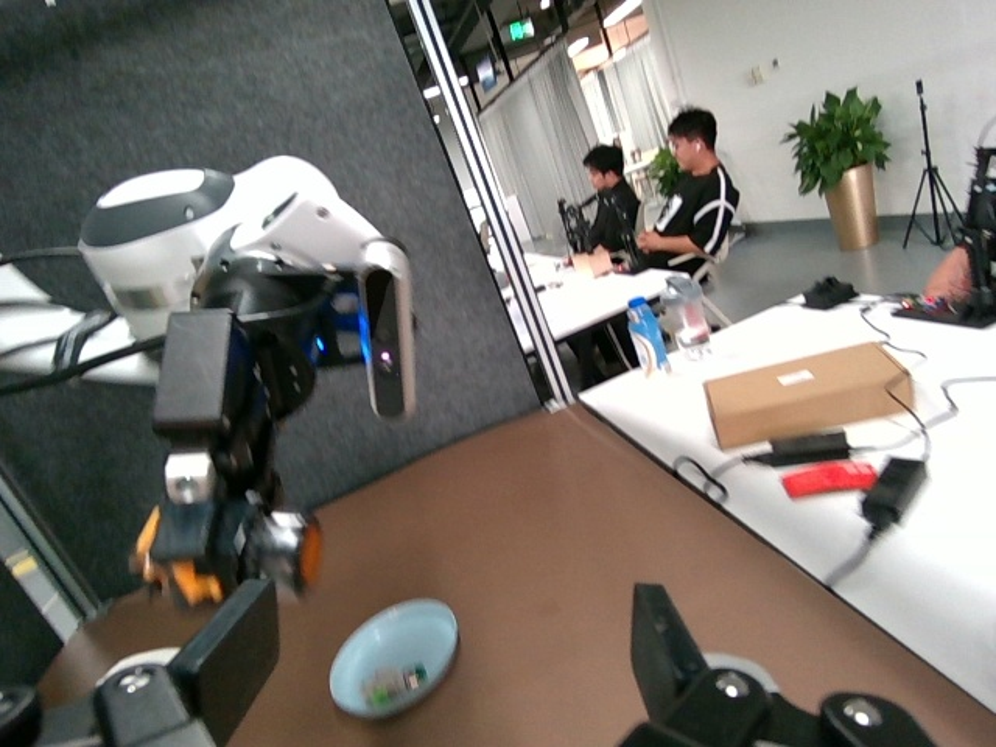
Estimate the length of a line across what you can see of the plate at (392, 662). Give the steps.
Real span: about 18.1 cm
Opposite edges: (335, 699), (455, 619)
Span in pixels = sqrt((455 - 335)^2 + (699 - 619)^2) = 144 px
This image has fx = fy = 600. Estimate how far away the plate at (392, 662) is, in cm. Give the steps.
Depth = focal length * real span / span in pixels = 600 * 18.1 / 144 = 75.4 cm
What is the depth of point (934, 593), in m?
0.626
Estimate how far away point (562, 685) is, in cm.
68.3
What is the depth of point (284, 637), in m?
0.965
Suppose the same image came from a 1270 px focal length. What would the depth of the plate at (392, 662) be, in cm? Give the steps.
Depth = focal length * real span / span in pixels = 1270 * 18.1 / 144 = 159.6 cm
